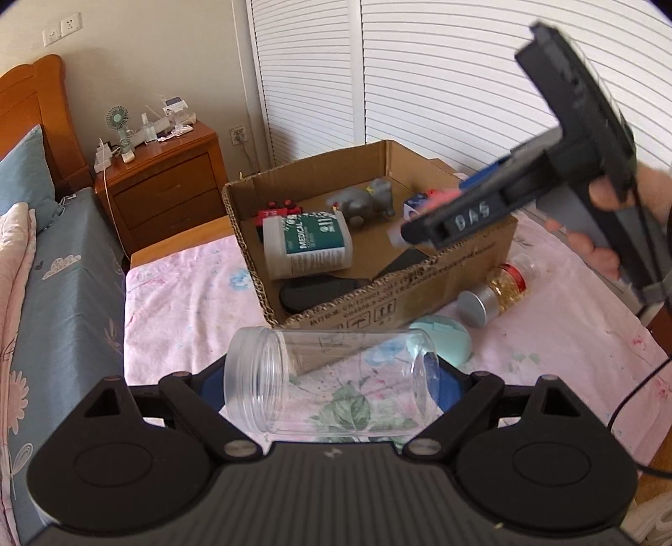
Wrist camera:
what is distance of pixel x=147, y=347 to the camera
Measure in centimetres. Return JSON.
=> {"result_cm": 28.9}
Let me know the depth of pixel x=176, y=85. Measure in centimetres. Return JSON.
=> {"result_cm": 103.6}
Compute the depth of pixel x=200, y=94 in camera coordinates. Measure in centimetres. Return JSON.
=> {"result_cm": 113.4}
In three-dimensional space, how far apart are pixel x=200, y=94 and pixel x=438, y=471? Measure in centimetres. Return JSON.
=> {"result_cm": 152.4}
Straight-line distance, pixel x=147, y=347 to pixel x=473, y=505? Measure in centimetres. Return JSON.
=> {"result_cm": 33.5}
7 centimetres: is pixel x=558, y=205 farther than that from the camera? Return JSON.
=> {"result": true}
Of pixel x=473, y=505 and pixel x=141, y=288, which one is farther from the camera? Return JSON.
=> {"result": "pixel x=141, y=288"}
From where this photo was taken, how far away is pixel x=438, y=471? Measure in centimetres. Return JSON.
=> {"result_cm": 5.2}
